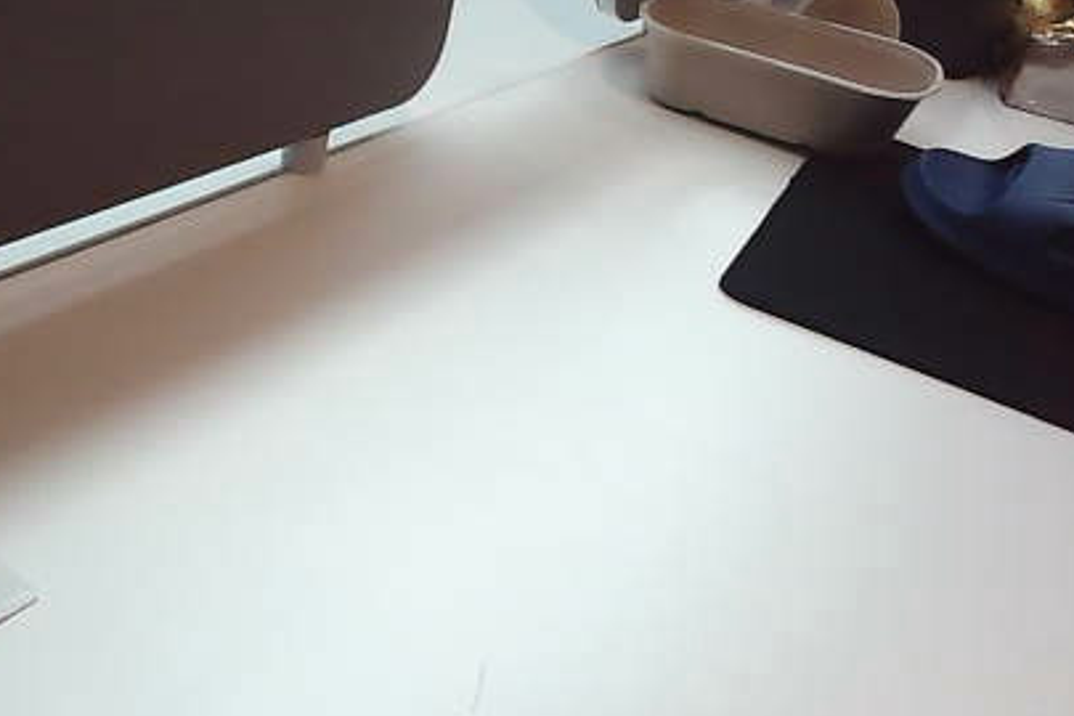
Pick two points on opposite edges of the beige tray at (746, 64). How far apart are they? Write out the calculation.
Actual span: about 16.7 cm
Edges: (648, 39), (912, 109)
Span in pixels = sqrt((912 - 648)^2 + (109 - 39)^2) = 273 px
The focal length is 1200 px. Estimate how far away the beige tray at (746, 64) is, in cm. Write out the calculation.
Distance from the camera = focal length * actual span / span in pixels = 1200 * 16.7 / 273 = 73.4 cm
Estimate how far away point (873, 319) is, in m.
0.607
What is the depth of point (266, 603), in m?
0.392
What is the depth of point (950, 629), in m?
0.437
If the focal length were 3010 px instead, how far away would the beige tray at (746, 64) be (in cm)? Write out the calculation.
Distance from the camera = focal length * actual span / span in pixels = 3010 * 16.7 / 273 = 184.1 cm
